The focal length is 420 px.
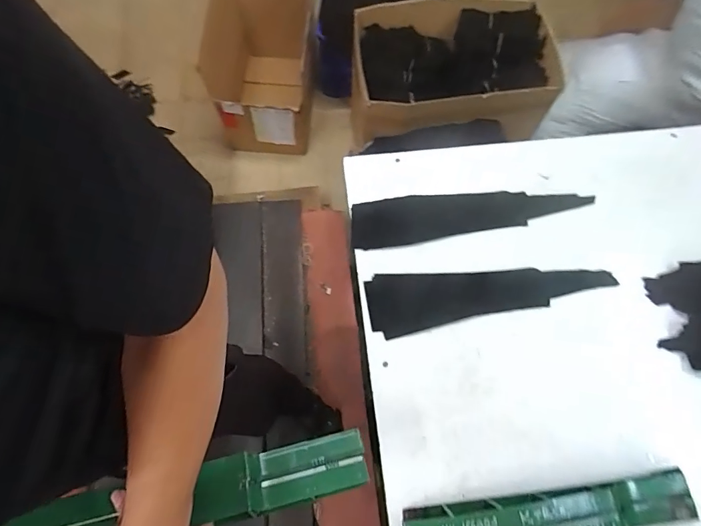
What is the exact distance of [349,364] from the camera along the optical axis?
4.575ft

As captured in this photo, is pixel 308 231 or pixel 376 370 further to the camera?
pixel 308 231

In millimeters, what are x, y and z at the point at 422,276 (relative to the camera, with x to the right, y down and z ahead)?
(142, 25, 818)

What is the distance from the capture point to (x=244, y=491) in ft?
1.595

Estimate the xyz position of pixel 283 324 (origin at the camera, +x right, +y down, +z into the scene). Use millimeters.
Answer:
(-230, 209, 1433)

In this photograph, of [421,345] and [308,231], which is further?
[308,231]

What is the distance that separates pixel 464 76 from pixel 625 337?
970 mm

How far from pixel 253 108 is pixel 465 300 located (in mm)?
1126

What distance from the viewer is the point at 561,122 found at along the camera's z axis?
1.543 metres

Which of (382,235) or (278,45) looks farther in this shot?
(278,45)

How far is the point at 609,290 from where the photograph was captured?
2.596 feet

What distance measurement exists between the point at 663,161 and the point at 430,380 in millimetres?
645

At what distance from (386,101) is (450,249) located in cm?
59.4

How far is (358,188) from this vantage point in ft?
2.848

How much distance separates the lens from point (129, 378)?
31.4 centimetres

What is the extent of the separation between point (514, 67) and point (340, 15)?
2.534ft

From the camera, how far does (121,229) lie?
210 mm

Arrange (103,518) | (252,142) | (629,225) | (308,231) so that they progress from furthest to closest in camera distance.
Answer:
(252,142)
(308,231)
(629,225)
(103,518)

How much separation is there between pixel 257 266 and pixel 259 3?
1.152 m

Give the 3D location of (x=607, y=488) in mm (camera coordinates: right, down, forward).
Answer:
(394, 345, 641)

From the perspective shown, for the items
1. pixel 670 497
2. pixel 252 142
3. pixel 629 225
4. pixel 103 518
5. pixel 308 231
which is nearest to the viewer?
pixel 103 518

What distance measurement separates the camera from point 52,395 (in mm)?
260

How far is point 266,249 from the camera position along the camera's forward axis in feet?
5.005
